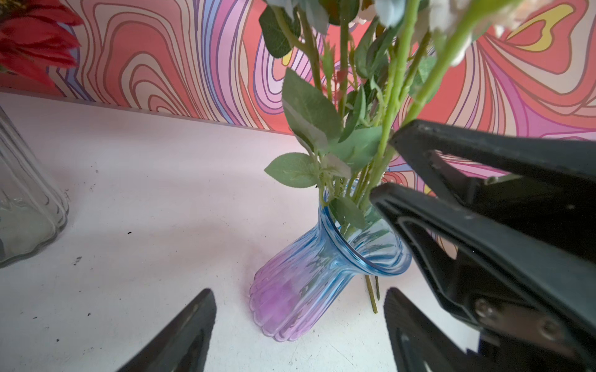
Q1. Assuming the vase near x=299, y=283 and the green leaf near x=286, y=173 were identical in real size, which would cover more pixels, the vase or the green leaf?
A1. The green leaf.

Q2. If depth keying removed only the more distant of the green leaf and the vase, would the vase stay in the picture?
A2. No.

